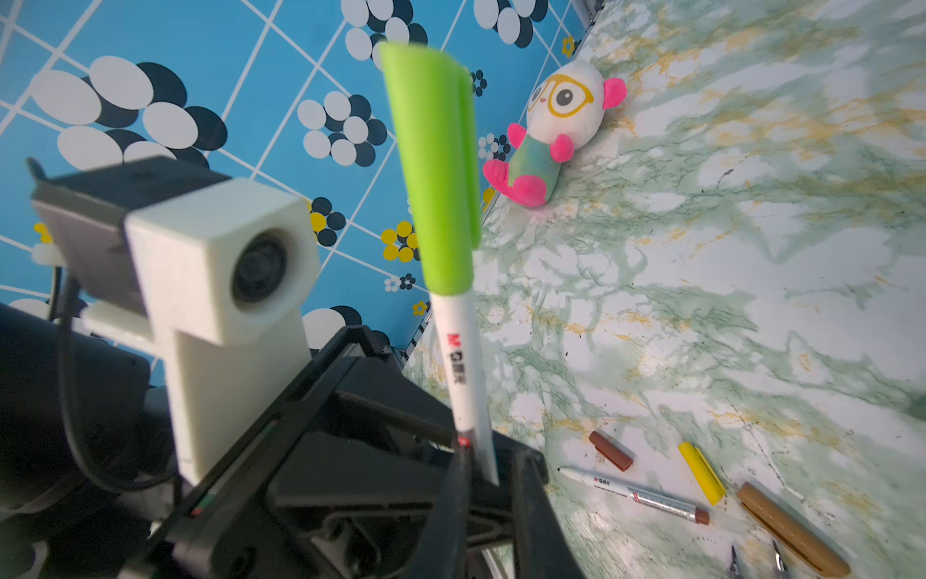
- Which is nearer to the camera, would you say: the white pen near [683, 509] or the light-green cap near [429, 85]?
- the light-green cap
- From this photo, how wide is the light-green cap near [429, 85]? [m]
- roughly 0.013 meters
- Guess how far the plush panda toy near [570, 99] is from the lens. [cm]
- roughly 41.5 centimeters
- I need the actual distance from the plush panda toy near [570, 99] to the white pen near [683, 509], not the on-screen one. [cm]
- roughly 42.2 centimeters
